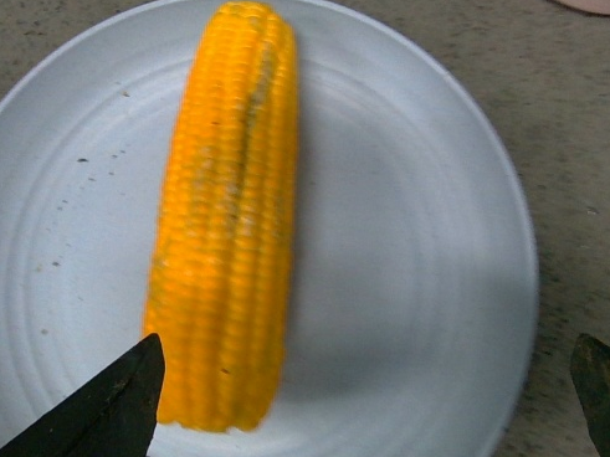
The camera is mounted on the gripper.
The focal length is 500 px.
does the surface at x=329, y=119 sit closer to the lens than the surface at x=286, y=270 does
no
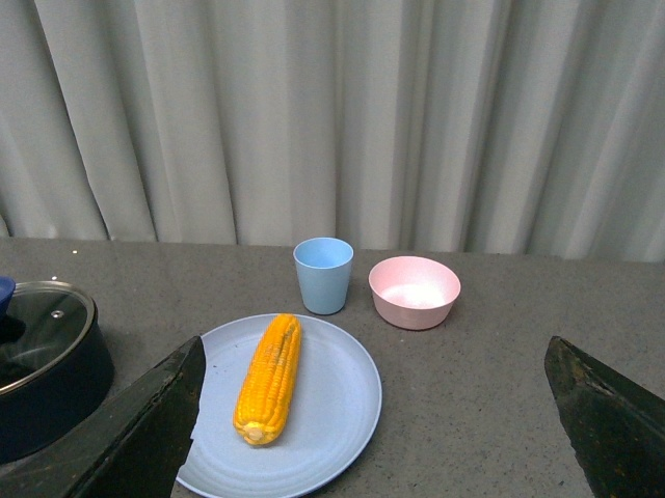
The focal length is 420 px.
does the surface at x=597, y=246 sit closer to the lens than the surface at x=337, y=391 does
no
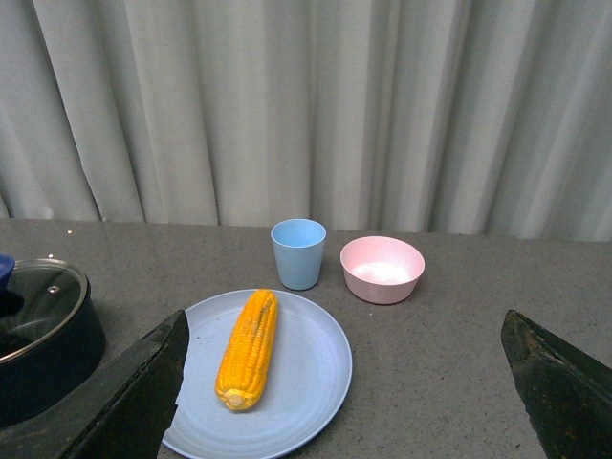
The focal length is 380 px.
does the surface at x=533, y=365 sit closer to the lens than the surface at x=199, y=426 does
yes
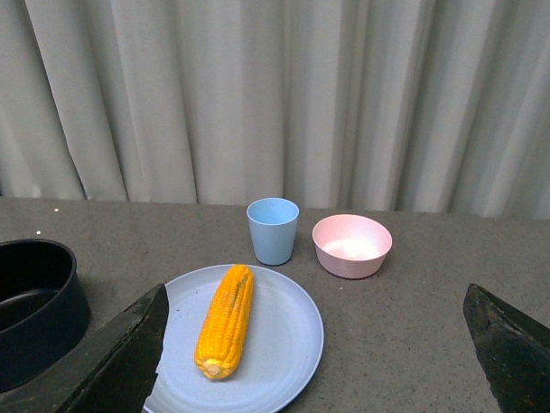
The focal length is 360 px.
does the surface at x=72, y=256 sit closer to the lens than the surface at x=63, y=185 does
yes
